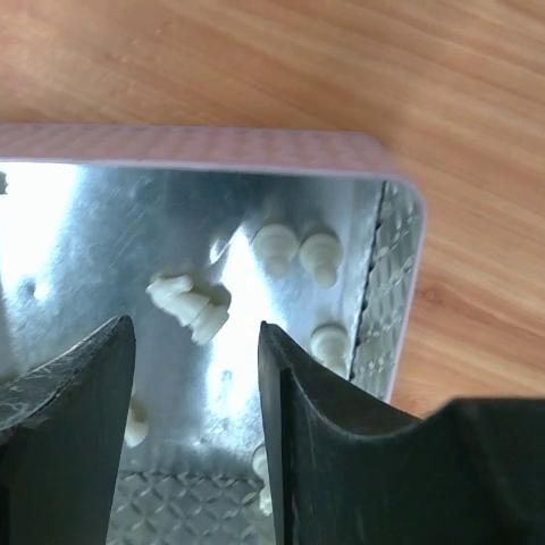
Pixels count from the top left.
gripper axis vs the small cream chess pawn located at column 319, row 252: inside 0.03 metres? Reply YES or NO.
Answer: NO
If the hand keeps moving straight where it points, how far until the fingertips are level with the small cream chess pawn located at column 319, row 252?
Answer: 4 centimetres
